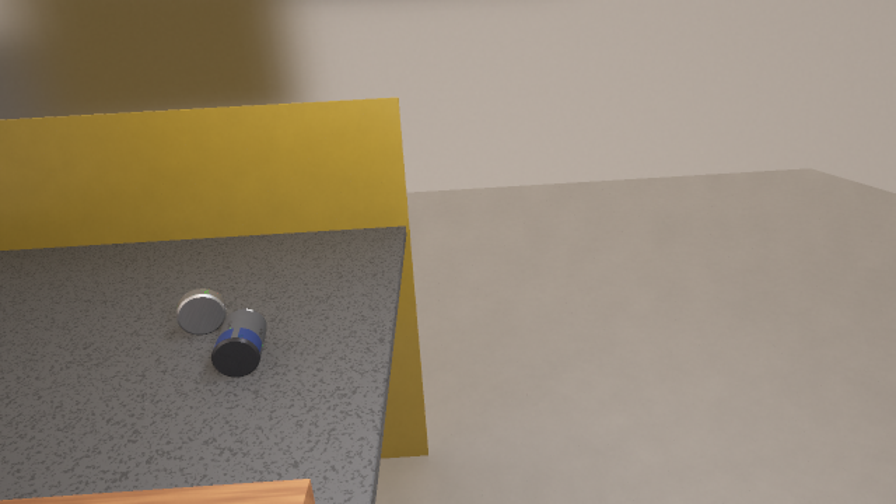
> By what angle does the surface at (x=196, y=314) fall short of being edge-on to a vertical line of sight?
0 degrees
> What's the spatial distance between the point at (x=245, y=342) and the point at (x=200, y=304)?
20 cm
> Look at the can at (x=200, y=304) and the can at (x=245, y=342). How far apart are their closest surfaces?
7 cm
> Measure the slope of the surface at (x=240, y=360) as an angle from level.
90 degrees
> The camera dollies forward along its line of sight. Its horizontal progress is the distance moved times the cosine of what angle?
22 degrees
